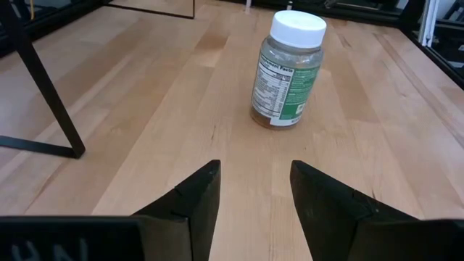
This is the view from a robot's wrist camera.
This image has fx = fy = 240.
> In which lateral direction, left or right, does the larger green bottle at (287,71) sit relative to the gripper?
Right
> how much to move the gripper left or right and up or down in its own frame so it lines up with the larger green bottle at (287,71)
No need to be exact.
39 mm to the right, 35 mm up
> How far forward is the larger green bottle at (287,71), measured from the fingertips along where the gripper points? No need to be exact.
130 mm
